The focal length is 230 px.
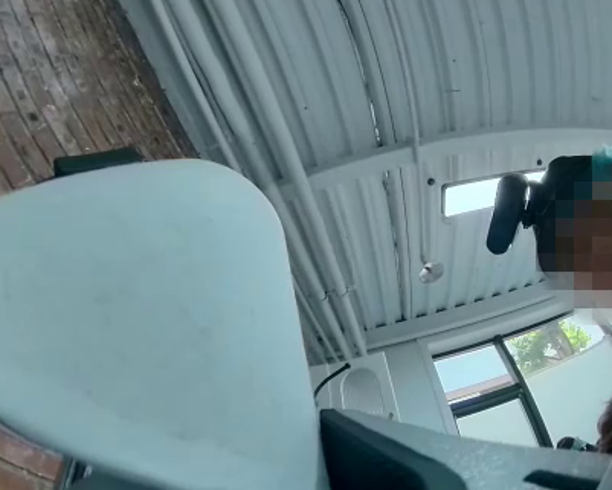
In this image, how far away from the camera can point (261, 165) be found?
1174mm

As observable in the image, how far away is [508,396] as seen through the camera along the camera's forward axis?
1.57 metres

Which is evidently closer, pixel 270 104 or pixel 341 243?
pixel 270 104

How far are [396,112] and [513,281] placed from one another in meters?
2.31

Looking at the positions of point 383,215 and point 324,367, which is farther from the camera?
point 383,215

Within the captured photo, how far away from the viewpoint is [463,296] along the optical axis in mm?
2233

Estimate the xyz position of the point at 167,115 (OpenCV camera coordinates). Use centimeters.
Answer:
(-63.0, -62.4, 95.8)

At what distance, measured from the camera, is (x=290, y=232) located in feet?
4.45

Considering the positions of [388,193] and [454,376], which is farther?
[454,376]

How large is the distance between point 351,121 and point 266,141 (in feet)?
1.80

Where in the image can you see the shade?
[113, 321]

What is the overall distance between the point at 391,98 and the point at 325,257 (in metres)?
1.09

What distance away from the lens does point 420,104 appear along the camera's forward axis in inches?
52.48

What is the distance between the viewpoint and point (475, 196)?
1.23 meters

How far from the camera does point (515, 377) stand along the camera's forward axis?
1685 mm

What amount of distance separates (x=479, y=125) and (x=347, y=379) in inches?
73.44

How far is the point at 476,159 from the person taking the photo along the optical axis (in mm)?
1476

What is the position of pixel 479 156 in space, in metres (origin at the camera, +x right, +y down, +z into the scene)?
(1.250, -0.709, 1.462)
